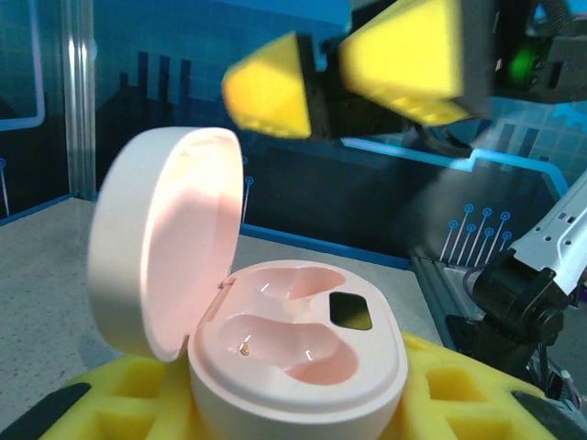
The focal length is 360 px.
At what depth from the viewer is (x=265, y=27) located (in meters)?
0.638

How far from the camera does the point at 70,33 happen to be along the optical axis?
64.9cm

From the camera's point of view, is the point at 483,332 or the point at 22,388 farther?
the point at 483,332

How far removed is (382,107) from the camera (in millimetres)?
197

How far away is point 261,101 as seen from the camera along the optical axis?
187mm

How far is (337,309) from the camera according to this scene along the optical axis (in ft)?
0.236

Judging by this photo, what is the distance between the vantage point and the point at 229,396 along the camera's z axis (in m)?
0.052

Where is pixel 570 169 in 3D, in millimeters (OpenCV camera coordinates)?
(519, -94, 662)

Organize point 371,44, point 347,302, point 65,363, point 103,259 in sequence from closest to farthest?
point 103,259 → point 347,302 → point 371,44 → point 65,363

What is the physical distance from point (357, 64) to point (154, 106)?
68.9 centimetres

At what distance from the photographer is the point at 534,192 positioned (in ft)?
2.241

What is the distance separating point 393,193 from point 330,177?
0.131 metres

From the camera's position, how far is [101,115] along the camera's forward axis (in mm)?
731

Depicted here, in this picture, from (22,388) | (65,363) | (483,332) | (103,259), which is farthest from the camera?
(483,332)

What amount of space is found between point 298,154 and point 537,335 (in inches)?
19.23

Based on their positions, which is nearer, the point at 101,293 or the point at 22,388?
the point at 101,293

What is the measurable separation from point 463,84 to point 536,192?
695 millimetres

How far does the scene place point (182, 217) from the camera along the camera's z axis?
0.244 ft

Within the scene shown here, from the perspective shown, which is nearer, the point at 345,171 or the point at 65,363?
the point at 65,363

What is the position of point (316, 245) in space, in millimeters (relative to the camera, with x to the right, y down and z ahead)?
(49, 54, 749)

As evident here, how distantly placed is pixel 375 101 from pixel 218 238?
143mm

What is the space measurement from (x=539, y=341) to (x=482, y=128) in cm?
41.2

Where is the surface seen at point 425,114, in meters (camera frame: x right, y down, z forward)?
(0.053, -0.043, 0.144)
